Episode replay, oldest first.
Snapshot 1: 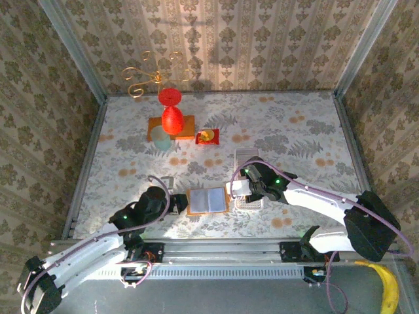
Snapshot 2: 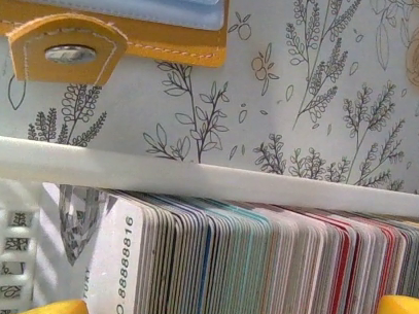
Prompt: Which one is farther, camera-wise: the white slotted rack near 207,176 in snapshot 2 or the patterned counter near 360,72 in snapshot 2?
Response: the patterned counter

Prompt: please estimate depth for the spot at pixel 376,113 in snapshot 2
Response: about 18.5cm

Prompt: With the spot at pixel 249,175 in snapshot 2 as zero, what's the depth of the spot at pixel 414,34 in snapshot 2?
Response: about 8.1cm

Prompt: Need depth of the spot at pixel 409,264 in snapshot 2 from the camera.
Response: about 12.2cm

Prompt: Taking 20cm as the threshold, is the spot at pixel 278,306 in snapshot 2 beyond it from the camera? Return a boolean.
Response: false

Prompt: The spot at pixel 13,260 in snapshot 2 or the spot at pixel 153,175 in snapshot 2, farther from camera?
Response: the spot at pixel 13,260 in snapshot 2

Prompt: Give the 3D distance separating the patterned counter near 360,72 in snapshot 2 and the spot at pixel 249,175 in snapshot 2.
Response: about 9.8cm

